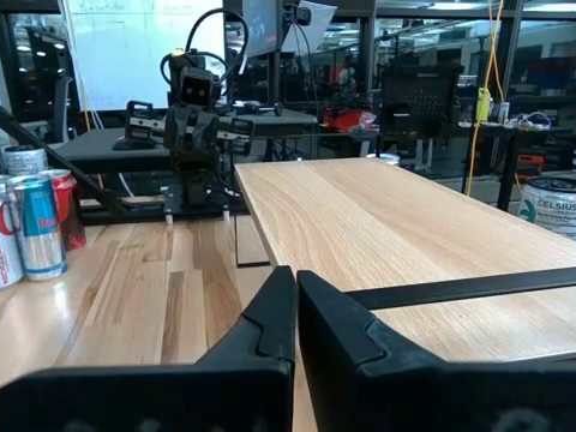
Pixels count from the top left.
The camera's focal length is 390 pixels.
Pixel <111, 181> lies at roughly 1106 millimetres from the camera.
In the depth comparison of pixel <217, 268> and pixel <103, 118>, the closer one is pixel <217, 268>.
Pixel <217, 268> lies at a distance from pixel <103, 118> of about 2904 millimetres.
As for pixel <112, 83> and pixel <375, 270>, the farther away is pixel <112, 83>.
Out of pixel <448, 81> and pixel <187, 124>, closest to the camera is pixel <187, 124>.
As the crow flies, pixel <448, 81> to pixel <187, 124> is 2254 millimetres.
